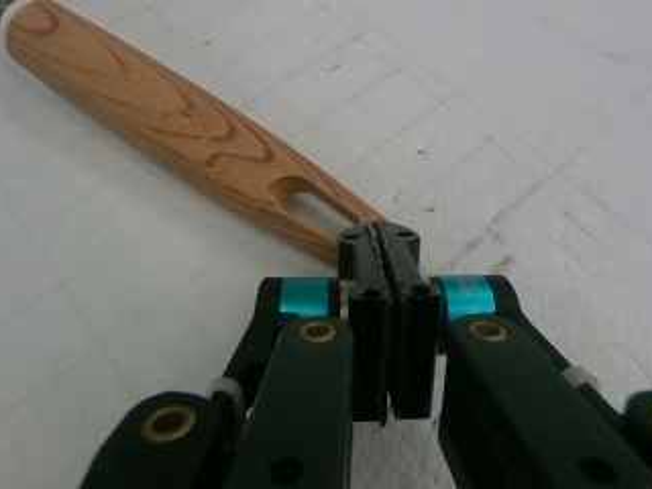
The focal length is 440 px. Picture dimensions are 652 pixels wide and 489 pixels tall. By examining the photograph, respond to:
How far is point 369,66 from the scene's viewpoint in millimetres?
144

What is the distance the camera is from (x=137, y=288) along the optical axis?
108mm

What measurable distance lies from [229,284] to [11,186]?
0.068 meters

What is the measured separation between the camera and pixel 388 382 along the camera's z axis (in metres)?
0.078

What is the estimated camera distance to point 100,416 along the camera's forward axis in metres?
0.095

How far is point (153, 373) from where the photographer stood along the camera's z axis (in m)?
0.099

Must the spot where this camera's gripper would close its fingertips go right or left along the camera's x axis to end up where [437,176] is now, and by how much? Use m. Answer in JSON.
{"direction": "right", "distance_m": 0.022}

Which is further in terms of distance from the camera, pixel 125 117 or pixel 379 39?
pixel 379 39

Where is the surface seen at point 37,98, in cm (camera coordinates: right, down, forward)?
(-8.8, -4.4, 13.4)

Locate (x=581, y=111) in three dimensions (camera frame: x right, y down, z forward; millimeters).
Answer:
(80, -42, 138)

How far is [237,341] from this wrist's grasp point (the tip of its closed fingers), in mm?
35

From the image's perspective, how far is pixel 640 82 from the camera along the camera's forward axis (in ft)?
0.472

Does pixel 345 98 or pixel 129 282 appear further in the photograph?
pixel 345 98

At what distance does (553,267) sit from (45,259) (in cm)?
12.9

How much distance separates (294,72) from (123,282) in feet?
0.271

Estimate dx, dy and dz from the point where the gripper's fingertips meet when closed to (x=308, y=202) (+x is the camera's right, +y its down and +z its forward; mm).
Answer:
(-14, -18, 8)

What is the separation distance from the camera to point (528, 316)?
0.107 m

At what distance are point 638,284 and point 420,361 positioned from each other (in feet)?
0.245

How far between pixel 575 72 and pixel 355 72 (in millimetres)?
73

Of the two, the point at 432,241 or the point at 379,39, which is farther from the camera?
the point at 379,39

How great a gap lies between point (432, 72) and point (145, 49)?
94 mm

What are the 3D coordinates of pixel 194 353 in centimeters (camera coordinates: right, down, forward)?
(-3.0, 2.5, 10.1)

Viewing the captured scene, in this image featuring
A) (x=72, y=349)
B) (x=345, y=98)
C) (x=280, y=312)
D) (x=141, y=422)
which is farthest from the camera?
(x=345, y=98)

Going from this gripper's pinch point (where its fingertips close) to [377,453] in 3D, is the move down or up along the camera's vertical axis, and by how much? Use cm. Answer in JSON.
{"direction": "down", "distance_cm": 3.7}

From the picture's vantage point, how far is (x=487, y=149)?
5.11 inches

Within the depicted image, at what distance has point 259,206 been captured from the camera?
4.22 inches

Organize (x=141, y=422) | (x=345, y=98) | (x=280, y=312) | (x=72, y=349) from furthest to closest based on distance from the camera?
(x=345, y=98), (x=72, y=349), (x=280, y=312), (x=141, y=422)
